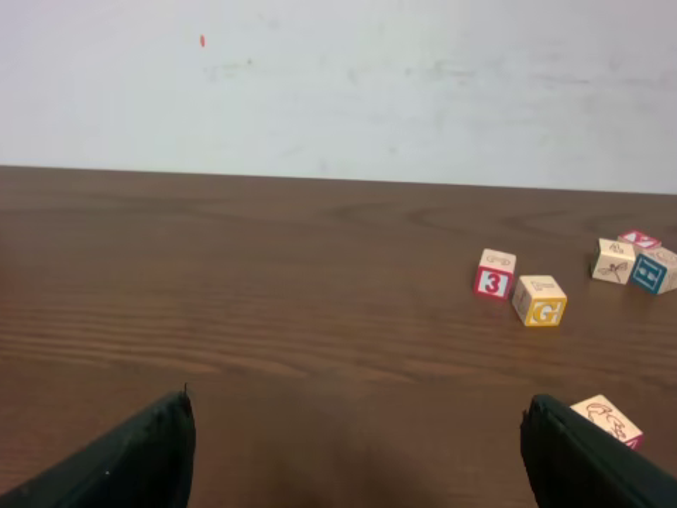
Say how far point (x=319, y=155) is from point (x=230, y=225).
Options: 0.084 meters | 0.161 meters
0.161 meters
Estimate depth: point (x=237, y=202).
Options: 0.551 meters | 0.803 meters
0.551 meters
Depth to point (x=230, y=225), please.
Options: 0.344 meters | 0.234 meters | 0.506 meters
0.506 meters
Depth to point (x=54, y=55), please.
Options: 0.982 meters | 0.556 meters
0.556 meters
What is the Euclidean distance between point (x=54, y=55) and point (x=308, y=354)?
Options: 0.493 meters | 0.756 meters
0.493 meters
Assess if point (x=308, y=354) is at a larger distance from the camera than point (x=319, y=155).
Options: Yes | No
No
